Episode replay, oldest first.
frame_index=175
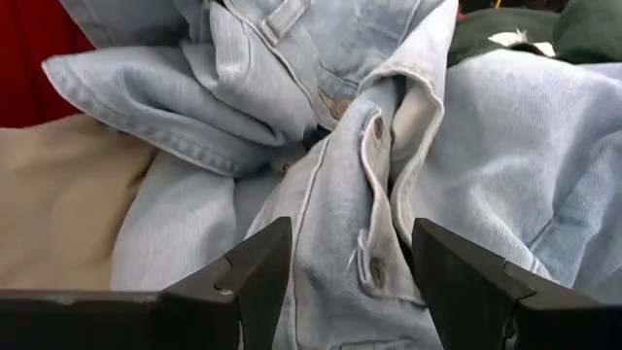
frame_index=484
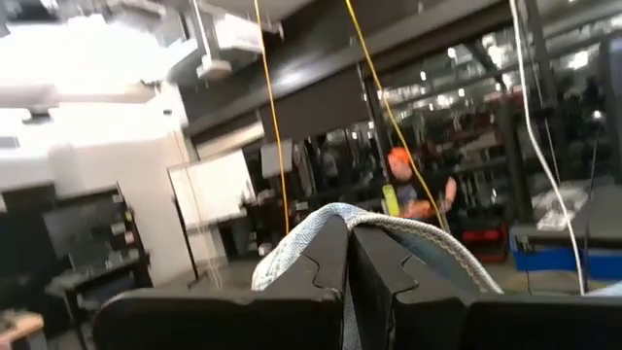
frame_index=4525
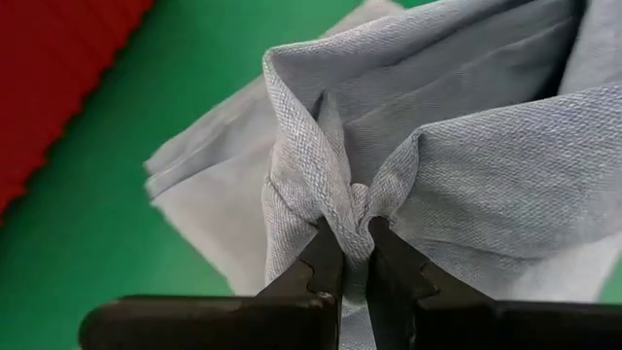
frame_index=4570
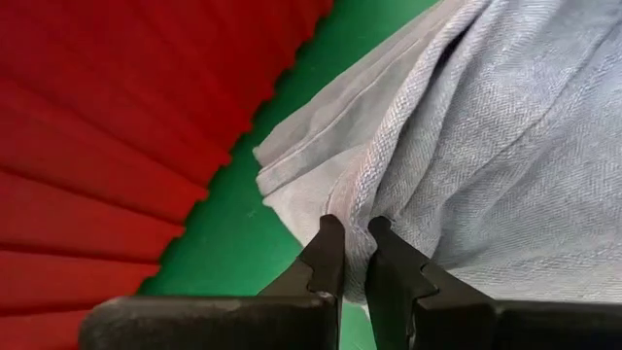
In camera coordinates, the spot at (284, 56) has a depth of 9.5 inches.
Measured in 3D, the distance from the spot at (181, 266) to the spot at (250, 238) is 2.3 inches.
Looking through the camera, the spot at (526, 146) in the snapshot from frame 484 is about 39.8 inches away.
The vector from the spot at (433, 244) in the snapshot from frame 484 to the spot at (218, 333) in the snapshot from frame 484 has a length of 3.3 inches.
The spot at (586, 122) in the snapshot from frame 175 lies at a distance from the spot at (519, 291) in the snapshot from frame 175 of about 5.2 inches.
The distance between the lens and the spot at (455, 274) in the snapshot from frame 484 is 4.1 inches.
